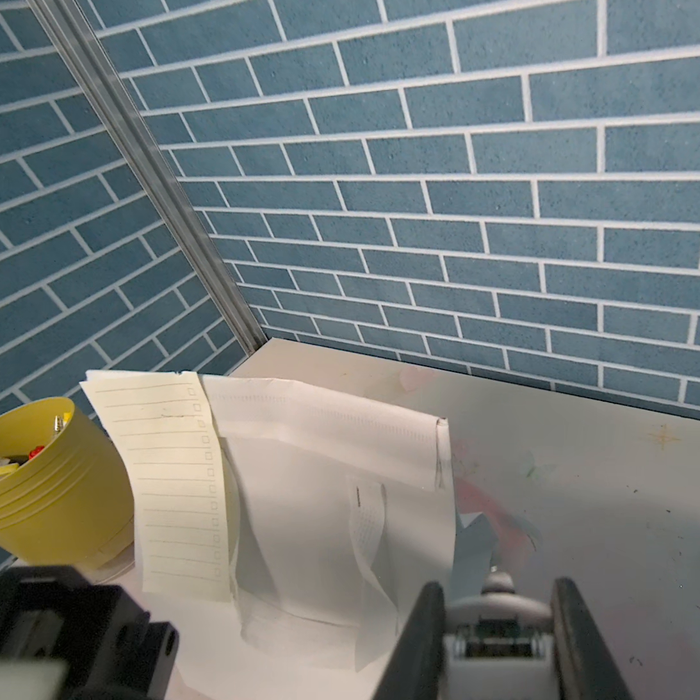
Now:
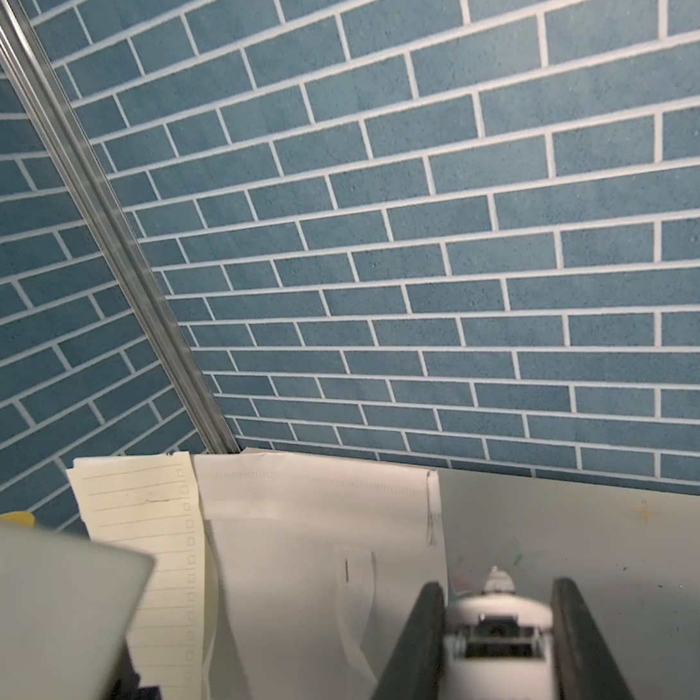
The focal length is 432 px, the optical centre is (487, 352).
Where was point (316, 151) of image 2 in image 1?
[321, 9]
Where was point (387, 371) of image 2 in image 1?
[407, 274]
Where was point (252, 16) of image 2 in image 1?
out of view
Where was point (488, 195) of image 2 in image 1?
[523, 75]
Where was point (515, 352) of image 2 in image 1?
[543, 264]
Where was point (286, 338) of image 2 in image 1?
[303, 231]
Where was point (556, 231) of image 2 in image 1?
[600, 126]
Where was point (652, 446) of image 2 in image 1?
[680, 372]
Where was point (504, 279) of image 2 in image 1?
[535, 181]
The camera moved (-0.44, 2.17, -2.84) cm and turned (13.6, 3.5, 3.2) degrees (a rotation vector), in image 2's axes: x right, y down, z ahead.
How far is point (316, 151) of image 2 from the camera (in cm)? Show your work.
Match in image 1: (321, 9)
Lens distortion: small, but non-square pixels can throw off triangulation
Depth: about 47.5 cm
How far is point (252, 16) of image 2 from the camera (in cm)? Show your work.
Match in image 1: out of view, so can't triangulate
Depth: about 42.9 cm
